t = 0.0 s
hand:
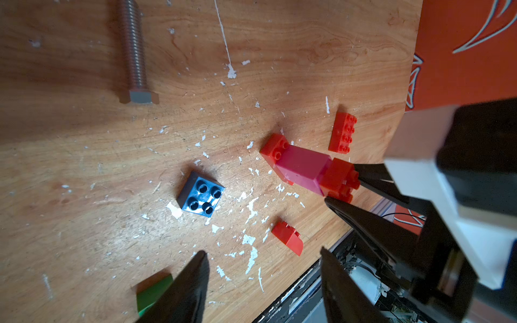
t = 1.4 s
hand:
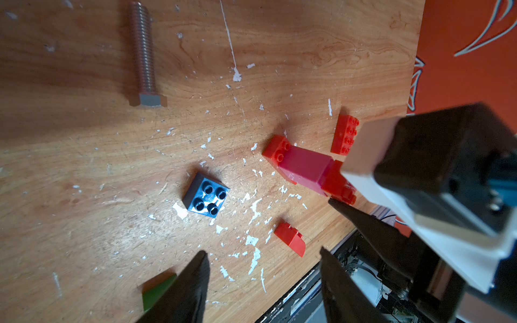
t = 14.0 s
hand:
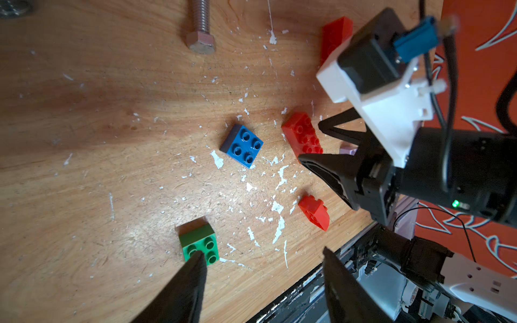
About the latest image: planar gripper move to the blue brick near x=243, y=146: 1.8 centimetres left and 1.5 centimetres up
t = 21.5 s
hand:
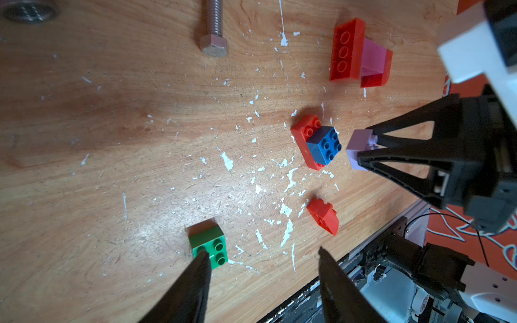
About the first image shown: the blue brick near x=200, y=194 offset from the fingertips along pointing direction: 7.5 centimetres
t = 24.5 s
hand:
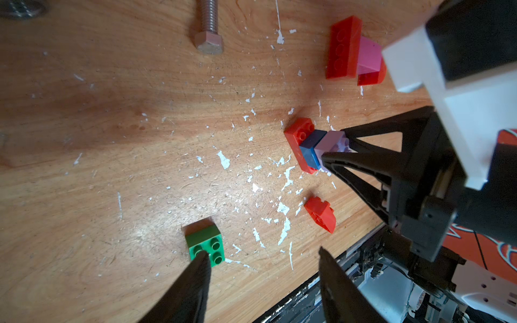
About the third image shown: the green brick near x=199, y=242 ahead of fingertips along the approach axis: 5.9 centimetres
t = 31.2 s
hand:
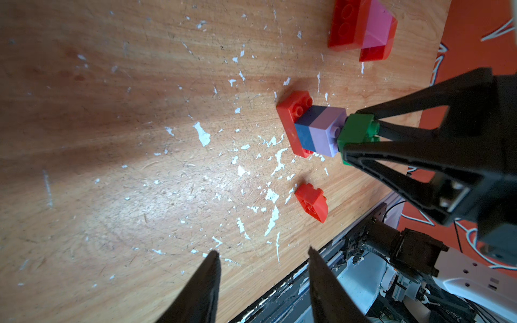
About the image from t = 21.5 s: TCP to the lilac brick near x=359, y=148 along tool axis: 12.1 centimetres
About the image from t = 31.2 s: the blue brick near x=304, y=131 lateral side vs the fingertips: Right
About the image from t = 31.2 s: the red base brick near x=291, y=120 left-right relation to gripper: Right
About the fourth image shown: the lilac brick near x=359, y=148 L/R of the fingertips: Right
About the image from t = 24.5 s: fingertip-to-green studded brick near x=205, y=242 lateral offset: 5.3 centimetres left
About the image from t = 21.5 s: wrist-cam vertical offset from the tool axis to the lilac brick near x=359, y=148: 0.5 centimetres up
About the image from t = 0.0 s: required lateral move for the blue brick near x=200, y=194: Left
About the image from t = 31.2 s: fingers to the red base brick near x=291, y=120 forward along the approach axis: 11.6 centimetres
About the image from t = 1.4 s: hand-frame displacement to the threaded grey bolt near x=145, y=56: 8.2 centimetres left, 9.0 centimetres up and 8.3 centimetres forward
